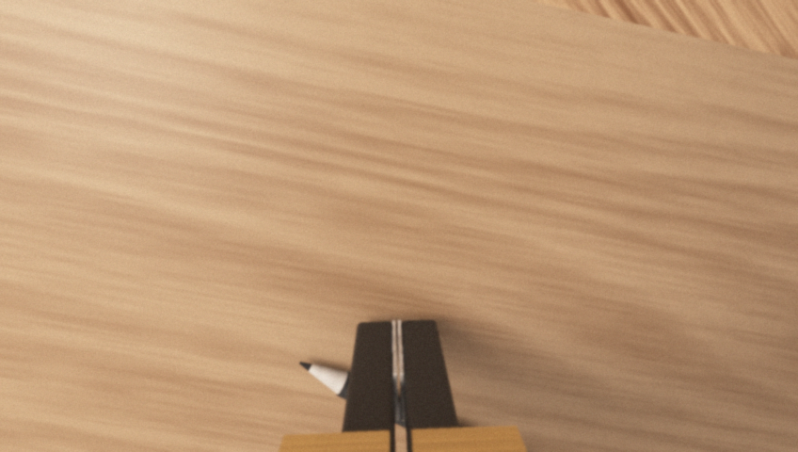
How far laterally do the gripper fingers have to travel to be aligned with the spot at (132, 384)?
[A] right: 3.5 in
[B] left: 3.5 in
[B]
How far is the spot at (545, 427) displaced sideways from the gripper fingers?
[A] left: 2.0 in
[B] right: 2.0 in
[B]
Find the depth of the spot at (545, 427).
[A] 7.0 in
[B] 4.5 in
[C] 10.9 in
[A]
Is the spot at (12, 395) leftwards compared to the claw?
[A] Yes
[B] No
[A]
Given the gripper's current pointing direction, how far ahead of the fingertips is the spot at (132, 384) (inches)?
0.2 in
